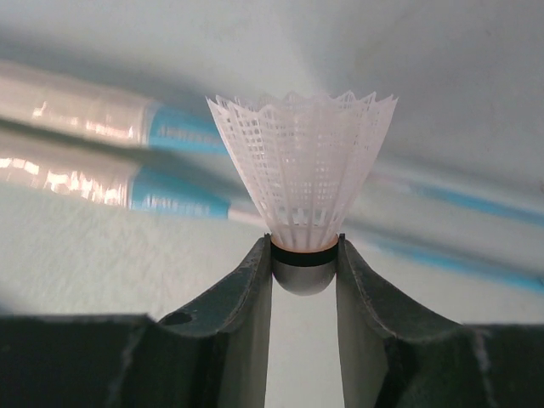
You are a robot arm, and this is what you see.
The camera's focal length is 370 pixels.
How far do you reckon the white shuttlecock seen at (303, 166) is from the spot at (235, 21)? Spell it out.

ten centimetres

camera to the spot at (445, 231) longer than camera to the spot at (310, 124)? Reply YES or NO.

YES

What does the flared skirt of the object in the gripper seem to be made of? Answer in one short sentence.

It seems to be made of thin plastic mesh.

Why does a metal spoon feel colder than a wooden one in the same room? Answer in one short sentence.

Metal conducts heat away from your hand faster than wood does.

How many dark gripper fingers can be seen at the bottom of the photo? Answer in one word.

Two

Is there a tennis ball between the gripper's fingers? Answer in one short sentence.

No, the gripper is holding a shuttlecock.

How far does the white shuttlecock seen at (303, 166) lie from the point of view of this shot? Spell it out.

twelve centimetres

Work out how far the spot at (235, 21) is from the camera's viewpoint. Spell it out.

eighteen centimetres

